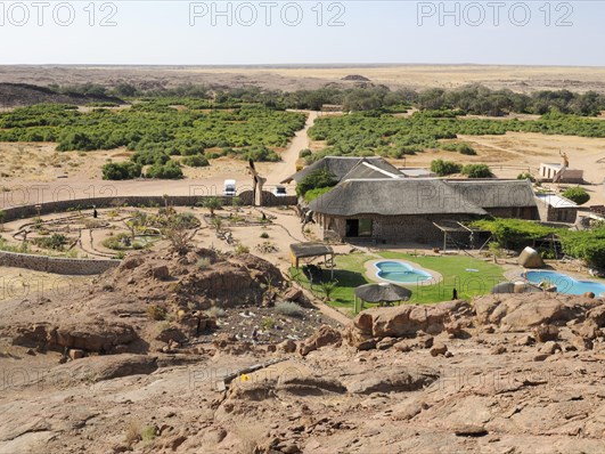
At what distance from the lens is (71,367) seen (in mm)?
14940

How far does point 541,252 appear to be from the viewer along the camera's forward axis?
27.0 meters

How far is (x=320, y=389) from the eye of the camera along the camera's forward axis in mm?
11493

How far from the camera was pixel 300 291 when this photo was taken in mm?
21609

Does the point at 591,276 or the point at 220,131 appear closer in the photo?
the point at 591,276

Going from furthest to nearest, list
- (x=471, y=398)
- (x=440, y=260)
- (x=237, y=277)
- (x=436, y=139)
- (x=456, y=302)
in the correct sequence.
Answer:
(x=436, y=139) → (x=440, y=260) → (x=237, y=277) → (x=456, y=302) → (x=471, y=398)

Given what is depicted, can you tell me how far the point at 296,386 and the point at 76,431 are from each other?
3.73 m

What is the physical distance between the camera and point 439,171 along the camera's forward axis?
4874 cm

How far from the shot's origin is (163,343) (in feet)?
56.2

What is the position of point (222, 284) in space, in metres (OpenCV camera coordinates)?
(-2.45, 1.76, 20.81)

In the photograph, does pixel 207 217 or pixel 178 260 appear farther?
pixel 207 217

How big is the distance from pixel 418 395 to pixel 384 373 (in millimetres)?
1042

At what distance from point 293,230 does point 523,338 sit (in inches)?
763

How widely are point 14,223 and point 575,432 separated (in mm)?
29645

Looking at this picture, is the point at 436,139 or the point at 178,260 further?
the point at 436,139

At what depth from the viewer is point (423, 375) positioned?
38.1 ft

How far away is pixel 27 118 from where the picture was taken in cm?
7886

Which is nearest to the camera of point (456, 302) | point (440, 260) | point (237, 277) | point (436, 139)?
point (456, 302)

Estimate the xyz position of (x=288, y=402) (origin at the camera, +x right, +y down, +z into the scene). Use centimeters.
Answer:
(-22, 285, 1105)

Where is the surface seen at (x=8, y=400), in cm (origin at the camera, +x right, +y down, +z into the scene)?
(-590, 349, 1360)

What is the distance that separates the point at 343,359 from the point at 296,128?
6212 cm

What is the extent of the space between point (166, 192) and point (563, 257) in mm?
23593

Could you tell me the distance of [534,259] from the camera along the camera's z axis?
25.6m
